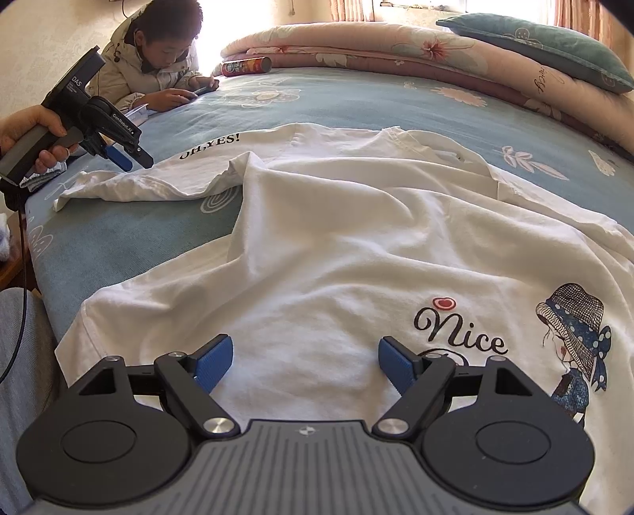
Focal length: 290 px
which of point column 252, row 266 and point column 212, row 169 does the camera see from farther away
That's point column 212, row 169.
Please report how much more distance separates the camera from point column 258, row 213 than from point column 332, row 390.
Around 0.045 m deeper.
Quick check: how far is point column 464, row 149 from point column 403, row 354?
0.276 m or so.
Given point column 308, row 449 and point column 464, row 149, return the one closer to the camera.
Point column 308, row 449 is closest.
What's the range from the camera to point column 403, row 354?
Around 0.115 m.
